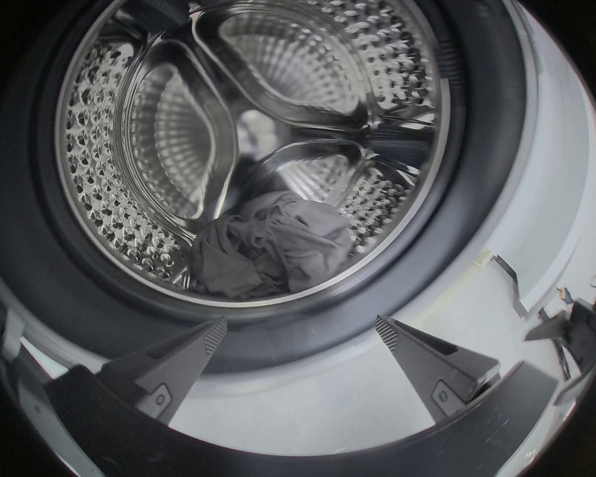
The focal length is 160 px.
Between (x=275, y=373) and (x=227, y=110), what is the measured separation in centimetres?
33.5

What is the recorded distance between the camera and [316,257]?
0.659 ft

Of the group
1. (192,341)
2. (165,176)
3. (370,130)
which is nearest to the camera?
(192,341)

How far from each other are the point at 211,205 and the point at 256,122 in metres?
0.170

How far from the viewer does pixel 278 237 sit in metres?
0.203

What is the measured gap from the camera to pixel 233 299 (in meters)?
0.155

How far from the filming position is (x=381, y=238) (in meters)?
0.183

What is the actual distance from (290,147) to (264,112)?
0.075 meters

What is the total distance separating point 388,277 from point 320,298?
8.0cm

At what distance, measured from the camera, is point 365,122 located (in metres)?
0.288

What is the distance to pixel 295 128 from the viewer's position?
24.2cm

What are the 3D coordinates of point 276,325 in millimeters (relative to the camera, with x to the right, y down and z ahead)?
(-21, 90, 153)

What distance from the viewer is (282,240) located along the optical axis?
20.3 centimetres

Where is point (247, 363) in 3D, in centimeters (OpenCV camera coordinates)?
(-4.3, 10.9, 11.5)

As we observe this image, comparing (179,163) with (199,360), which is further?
(179,163)

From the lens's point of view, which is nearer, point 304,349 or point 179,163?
point 304,349

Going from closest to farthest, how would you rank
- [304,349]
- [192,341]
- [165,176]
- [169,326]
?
1. [192,341]
2. [169,326]
3. [304,349]
4. [165,176]

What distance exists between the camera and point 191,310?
12.1cm

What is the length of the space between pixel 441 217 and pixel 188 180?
0.359 metres

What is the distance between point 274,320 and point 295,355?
0.136 feet

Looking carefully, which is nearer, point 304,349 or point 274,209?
point 304,349

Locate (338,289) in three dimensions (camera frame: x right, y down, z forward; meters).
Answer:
(0.048, 0.060, 0.181)

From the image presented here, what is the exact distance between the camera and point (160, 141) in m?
0.180
